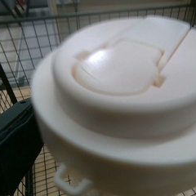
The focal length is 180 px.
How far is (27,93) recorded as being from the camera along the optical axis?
37.0cm

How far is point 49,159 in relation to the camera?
9.67 inches

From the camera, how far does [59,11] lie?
1331 mm

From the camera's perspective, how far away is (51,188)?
21.6cm

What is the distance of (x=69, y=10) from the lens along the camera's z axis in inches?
52.81

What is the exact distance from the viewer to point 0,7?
8.443 feet
